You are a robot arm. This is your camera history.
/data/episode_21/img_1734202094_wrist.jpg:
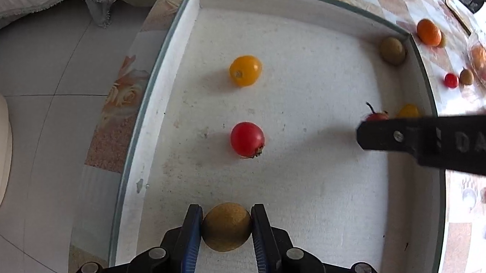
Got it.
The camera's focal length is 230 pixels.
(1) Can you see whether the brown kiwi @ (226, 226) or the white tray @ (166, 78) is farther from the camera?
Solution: the white tray
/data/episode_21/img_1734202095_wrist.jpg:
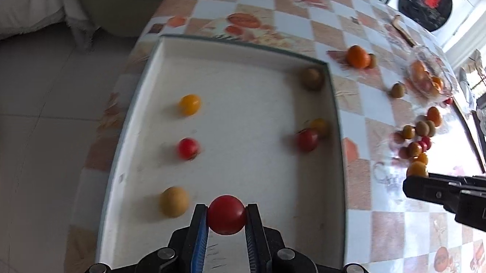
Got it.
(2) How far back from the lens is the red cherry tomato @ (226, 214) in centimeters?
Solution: 10.8 centimeters
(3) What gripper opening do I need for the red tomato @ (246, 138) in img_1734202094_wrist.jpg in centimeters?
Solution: 2.0 centimeters
